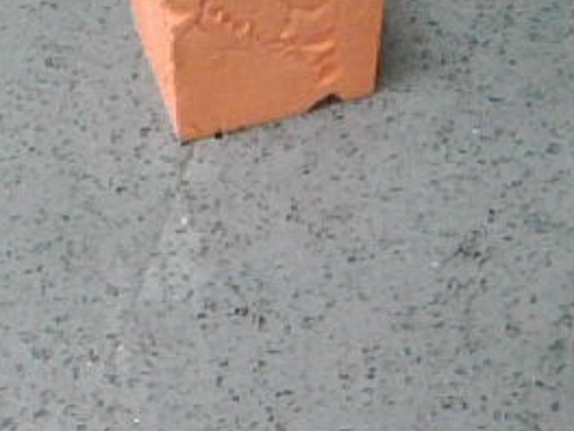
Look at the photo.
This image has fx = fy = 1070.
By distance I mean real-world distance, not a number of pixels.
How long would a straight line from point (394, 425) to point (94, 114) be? 13.8 cm.
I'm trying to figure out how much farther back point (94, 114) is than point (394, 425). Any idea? 7.1 cm.
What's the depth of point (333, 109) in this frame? 33.1 cm.
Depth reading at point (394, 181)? 31.1 cm.
